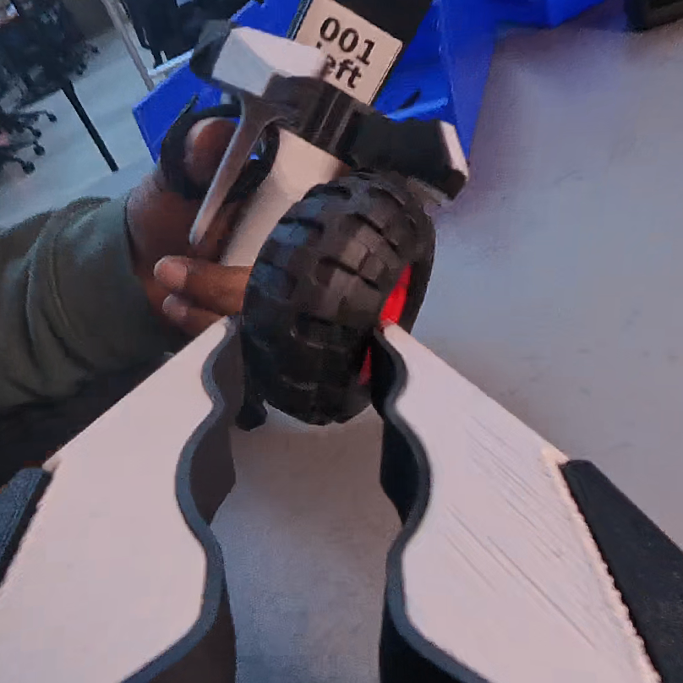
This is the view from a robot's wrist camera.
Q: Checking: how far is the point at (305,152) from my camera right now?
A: 22.2 cm
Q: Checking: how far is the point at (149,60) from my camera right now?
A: 346.4 cm
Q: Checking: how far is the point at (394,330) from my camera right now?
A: 13.0 cm
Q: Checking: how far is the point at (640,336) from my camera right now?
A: 26.9 cm
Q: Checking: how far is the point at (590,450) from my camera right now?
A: 23.4 cm
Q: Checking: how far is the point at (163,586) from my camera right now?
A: 7.4 cm
